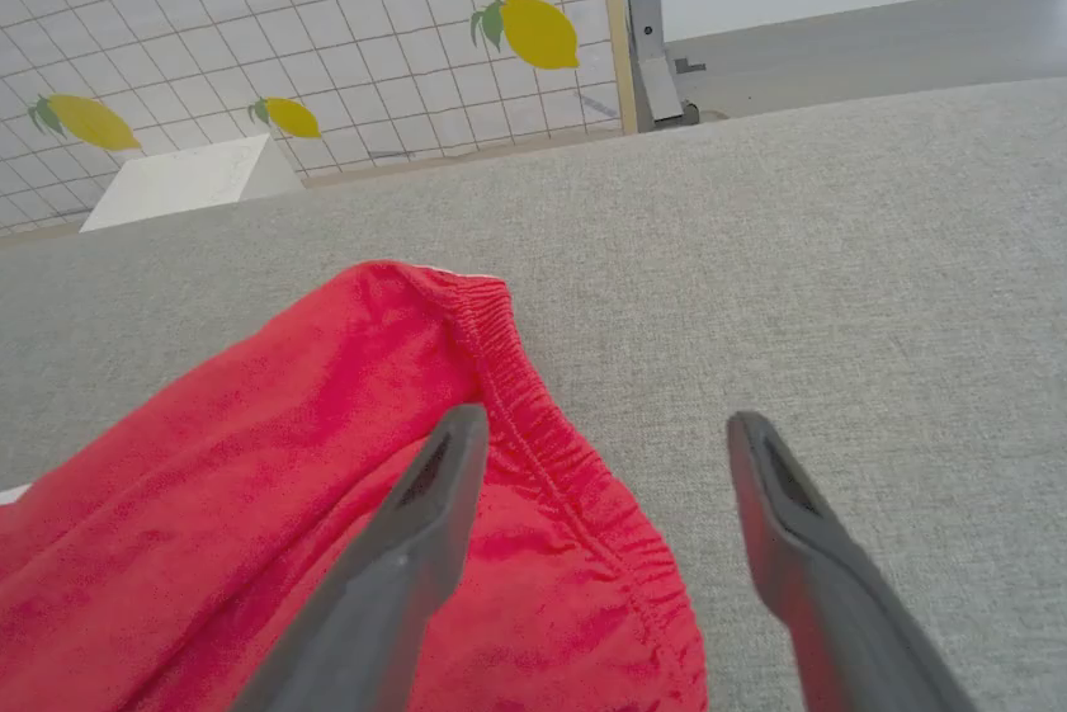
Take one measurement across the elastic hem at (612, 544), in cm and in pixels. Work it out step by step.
Physical size ≈ 14.9 cm
Edge pixels: (442, 270), (706, 696)
Apparent size = sqrt((706 - 442)^2 + (696 - 270)^2) = 501 px
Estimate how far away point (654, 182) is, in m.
0.287
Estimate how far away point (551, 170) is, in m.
0.310
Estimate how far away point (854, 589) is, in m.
0.073
